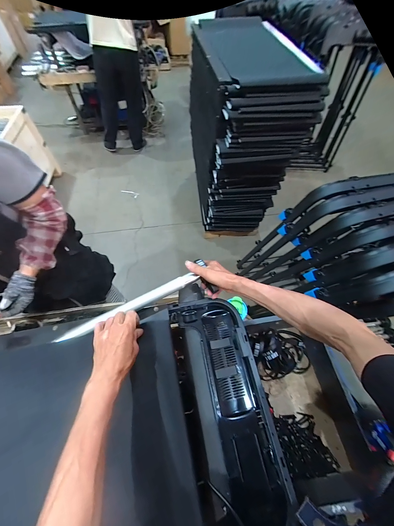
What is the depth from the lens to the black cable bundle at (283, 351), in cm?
81.3
